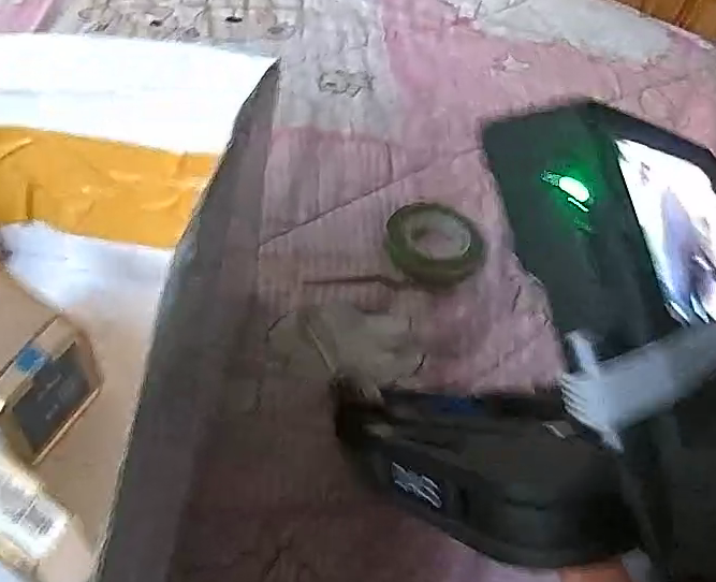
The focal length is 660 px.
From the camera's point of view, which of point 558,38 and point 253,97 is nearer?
point 253,97

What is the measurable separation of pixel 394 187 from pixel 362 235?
0.043m

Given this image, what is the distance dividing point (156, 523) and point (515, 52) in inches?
17.69

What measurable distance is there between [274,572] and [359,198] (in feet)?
0.654

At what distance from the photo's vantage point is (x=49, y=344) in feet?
0.698

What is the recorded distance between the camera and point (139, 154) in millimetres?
238

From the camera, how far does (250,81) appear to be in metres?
0.209

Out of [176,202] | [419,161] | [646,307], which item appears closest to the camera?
[646,307]

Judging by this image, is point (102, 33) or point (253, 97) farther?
point (102, 33)

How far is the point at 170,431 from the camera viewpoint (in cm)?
15.5

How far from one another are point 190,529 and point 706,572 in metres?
0.180

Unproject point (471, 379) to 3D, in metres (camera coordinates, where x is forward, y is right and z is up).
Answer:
(0.286, 0.050, -0.039)

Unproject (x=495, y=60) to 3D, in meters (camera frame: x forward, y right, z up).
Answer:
(0.470, 0.096, 0.178)

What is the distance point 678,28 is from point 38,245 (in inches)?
22.82

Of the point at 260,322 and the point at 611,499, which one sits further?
the point at 260,322

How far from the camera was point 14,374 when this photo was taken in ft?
0.668

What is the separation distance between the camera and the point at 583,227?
13.2cm

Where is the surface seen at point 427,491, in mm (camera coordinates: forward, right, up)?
(162, 18, -51)

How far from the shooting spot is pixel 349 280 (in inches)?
12.12

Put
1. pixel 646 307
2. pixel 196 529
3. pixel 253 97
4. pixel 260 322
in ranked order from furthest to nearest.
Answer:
pixel 260 322 > pixel 196 529 > pixel 253 97 > pixel 646 307

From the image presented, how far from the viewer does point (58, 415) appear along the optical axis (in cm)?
23.2

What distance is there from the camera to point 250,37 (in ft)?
1.439

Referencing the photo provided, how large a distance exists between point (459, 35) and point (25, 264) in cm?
35.4
